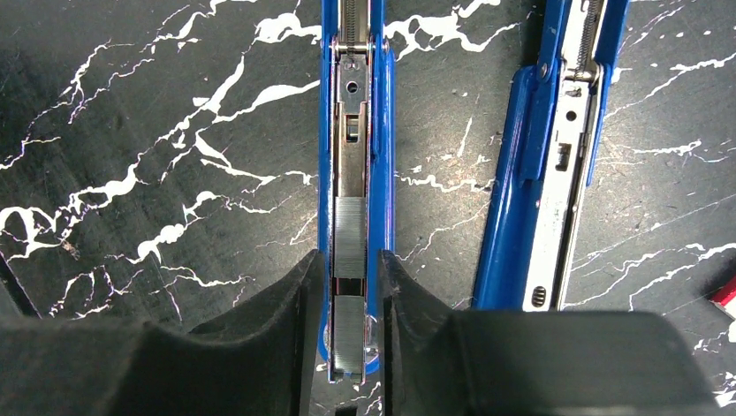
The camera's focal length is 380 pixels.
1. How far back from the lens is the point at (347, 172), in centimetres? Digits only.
15.1
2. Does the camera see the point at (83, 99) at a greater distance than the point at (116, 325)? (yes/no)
yes
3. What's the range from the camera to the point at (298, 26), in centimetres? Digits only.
17.1
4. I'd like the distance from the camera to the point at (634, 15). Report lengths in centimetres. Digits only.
16.0
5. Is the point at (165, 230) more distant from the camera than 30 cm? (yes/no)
no
